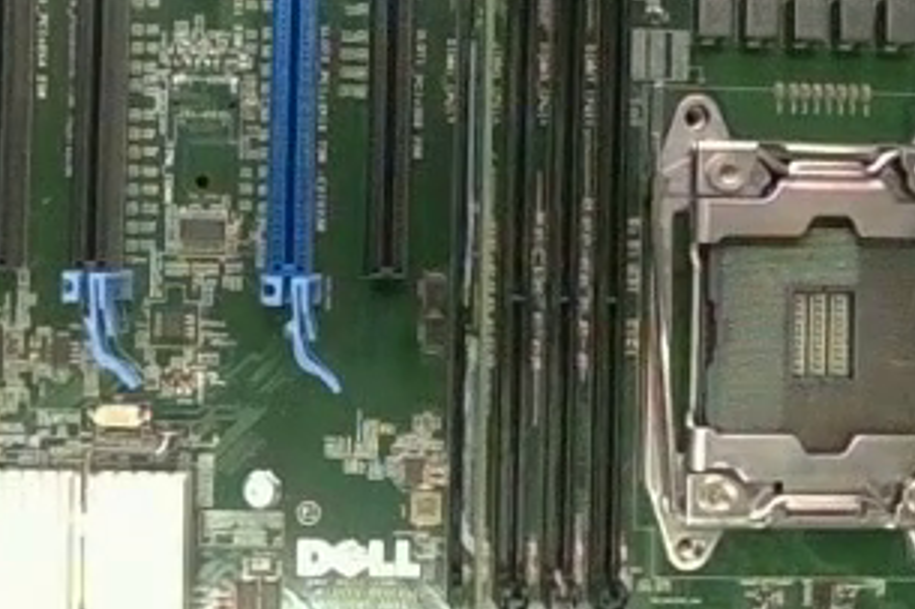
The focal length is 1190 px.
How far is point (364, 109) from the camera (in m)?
0.257
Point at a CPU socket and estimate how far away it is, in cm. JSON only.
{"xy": [823, 373], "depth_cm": 25.8}
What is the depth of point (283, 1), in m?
0.251
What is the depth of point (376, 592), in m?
0.255
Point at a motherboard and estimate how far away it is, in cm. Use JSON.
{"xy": [532, 142], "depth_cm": 25.7}
